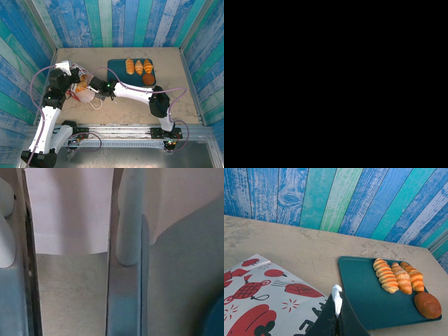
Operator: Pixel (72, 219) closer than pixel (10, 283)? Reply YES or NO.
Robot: NO
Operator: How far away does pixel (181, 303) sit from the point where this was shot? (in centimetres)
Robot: approx. 23.2 centimeters
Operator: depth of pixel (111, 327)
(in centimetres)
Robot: approx. 7.6 centimeters
